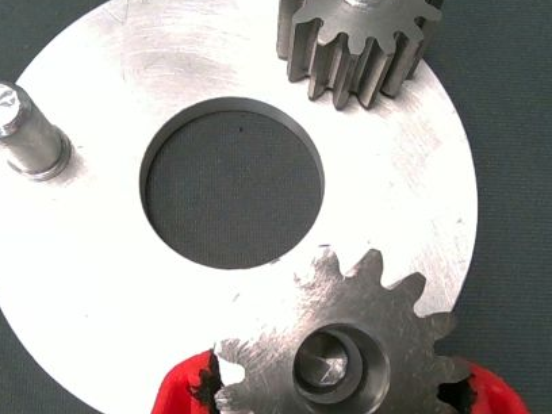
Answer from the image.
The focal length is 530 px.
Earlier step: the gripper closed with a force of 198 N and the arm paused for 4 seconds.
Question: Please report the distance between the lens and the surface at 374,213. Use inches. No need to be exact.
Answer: 6

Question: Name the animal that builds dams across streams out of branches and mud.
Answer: The beaver builds dams out of branches and mud.

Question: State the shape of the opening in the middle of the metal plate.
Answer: Round, like a circle

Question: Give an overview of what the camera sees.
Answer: A pale round metal plate with a hole in its middle lies on a dark surface, with a metal post on its left and a toothed gear near the top. Another gear is close to the camera at the bottom, between red gripper fingers.

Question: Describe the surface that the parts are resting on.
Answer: The parts rest on a dark, finely textured mat or tabletop.

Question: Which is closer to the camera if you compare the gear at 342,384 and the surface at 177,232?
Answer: gear at 342,384

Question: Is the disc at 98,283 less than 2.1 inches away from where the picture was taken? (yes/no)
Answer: No

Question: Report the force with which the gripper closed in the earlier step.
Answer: 198 N

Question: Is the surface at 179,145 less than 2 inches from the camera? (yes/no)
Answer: No

